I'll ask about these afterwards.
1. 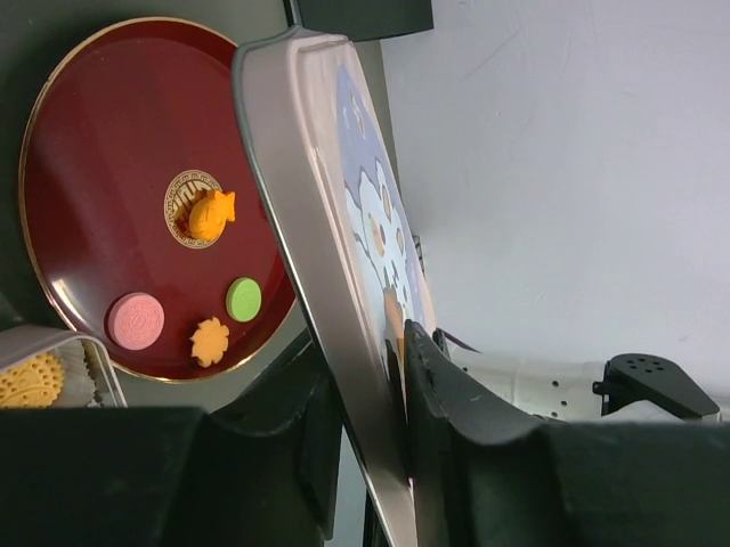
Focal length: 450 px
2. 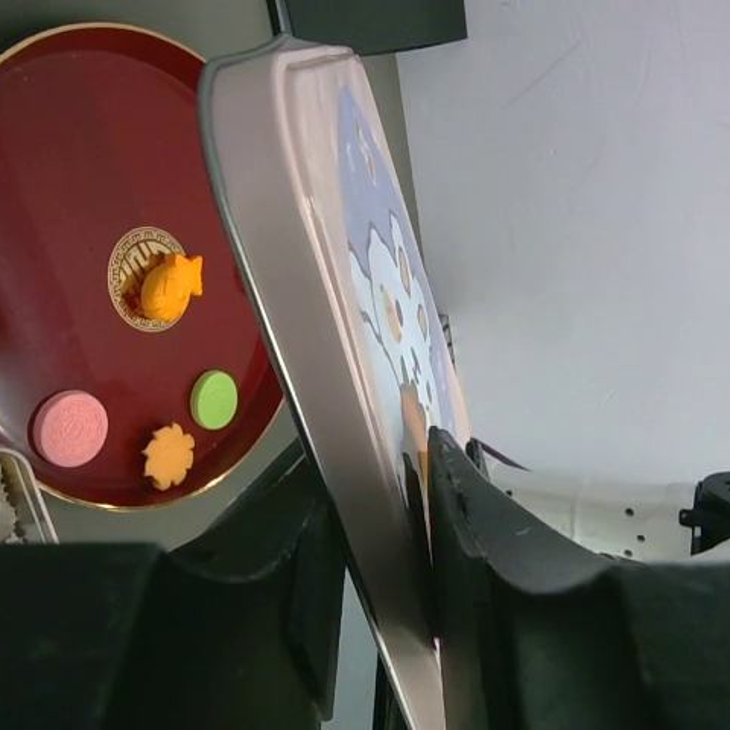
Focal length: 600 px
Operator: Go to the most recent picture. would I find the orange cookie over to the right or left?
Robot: left
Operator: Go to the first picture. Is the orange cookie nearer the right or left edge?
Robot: left
